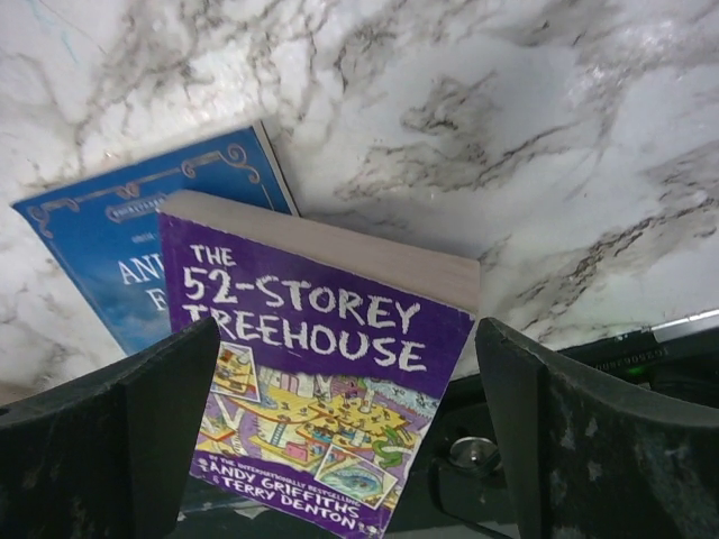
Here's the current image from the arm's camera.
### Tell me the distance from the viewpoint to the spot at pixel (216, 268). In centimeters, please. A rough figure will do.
~18 cm.

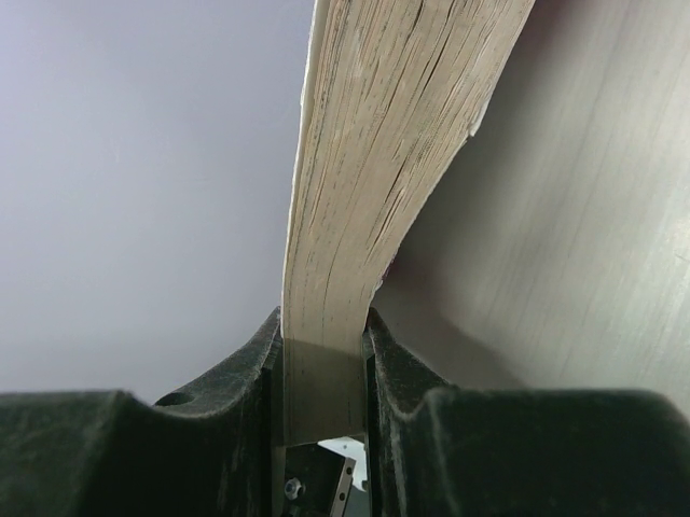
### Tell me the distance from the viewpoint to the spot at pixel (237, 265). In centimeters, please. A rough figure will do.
~67 cm.

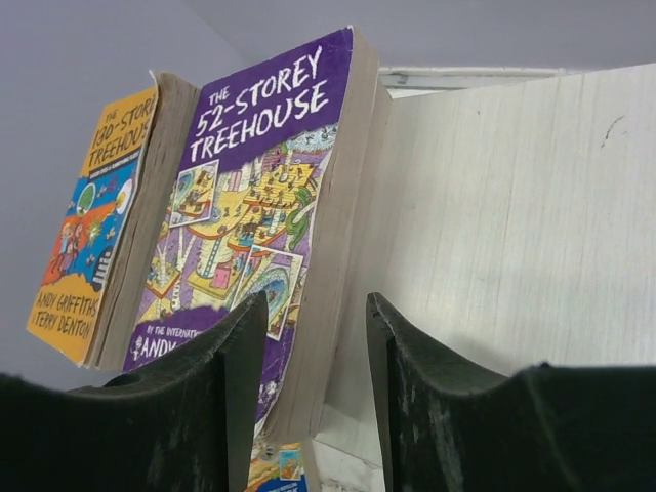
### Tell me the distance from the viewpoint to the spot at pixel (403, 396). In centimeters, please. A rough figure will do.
~7 cm.

